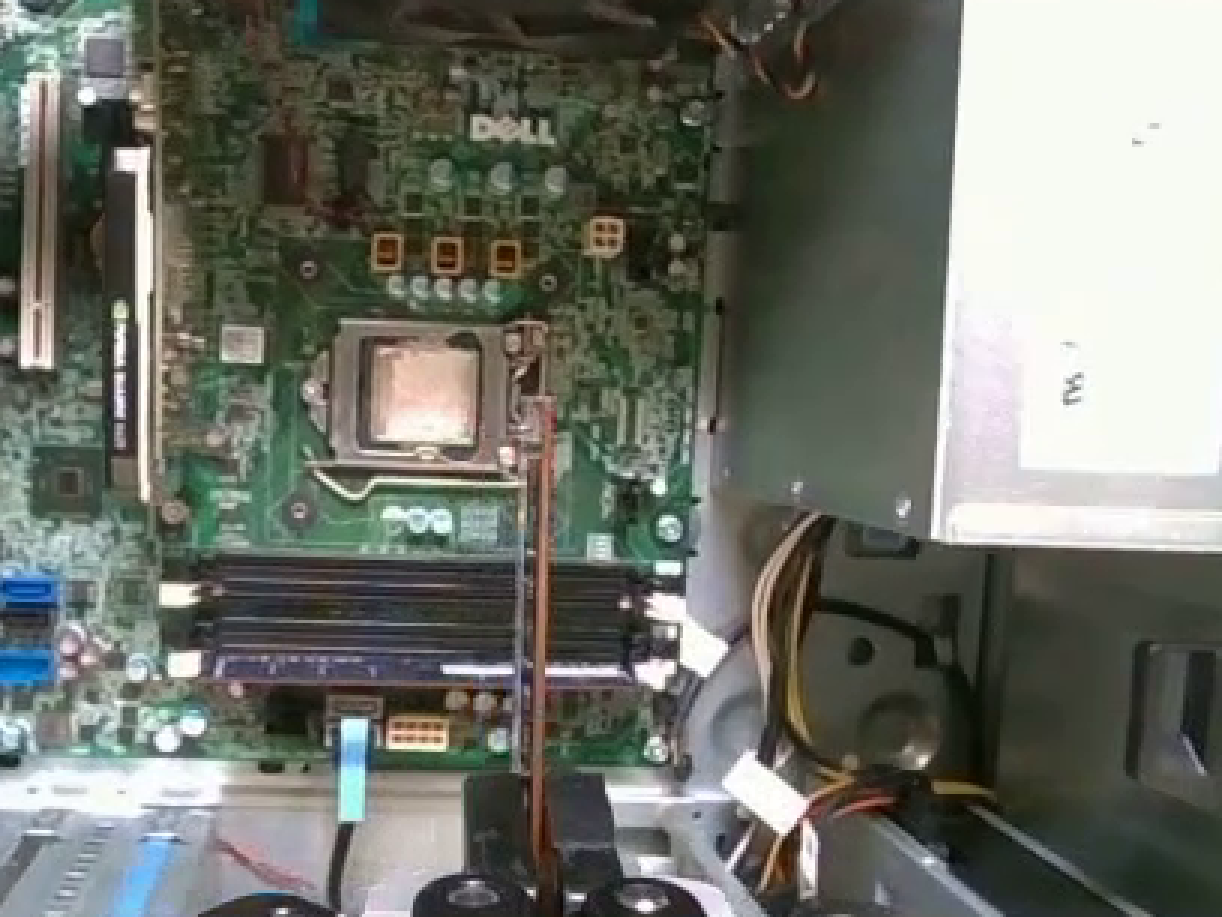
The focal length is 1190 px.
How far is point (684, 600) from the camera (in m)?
0.368
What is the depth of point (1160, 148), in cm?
23.9
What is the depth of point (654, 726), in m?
0.390
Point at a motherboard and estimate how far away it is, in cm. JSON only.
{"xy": [262, 286], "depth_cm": 37.0}
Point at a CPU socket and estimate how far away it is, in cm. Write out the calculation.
Pixel: (414, 394)
Opposite edges: (309, 397), (507, 397)
Size in the image = 507 - 309 = 198 px
Real size ≈ 6.2 cm
Depth = focal length * real size / size in the image = 1190 * 6.2 / 198 = 37.3 cm
